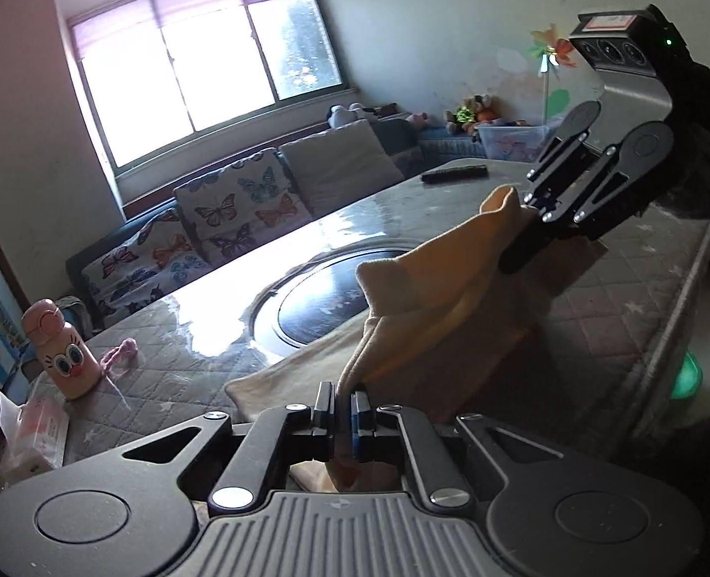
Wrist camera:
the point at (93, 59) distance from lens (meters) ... 1.858
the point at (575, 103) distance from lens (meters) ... 1.364
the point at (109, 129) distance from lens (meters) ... 2.131
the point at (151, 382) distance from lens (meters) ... 0.420
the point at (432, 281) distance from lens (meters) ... 0.175
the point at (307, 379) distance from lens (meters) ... 0.346
